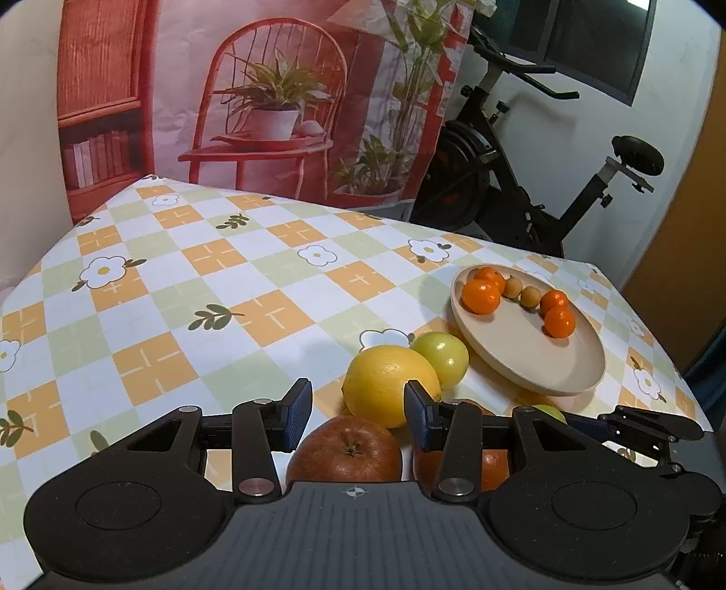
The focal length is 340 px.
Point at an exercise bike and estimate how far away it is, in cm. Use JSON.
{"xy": [457, 197], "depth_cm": 131.6}
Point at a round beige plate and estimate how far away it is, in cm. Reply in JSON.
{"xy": [510, 339], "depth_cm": 32.2}
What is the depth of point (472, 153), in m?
1.177
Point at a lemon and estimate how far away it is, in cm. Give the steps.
Pixel: (379, 371)
Edge pixels: (350, 411), (423, 358)
Size in the image = sqrt((423 - 350)^2 + (411 - 358)^2) = 90 px
Physical size: about 5.7 cm
Depth = focal length * physical size / size in the image = 340 * 5.7 / 90 = 21.5 cm
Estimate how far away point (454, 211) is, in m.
1.354
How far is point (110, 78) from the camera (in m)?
0.412
